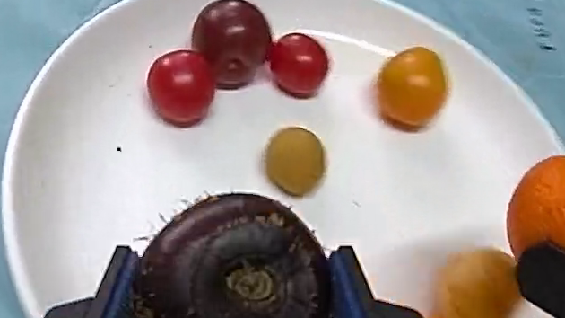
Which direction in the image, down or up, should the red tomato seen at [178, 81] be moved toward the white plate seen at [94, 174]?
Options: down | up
down
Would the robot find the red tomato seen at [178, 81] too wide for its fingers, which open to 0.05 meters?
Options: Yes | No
No
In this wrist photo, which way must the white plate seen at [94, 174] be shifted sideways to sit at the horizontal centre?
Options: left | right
right
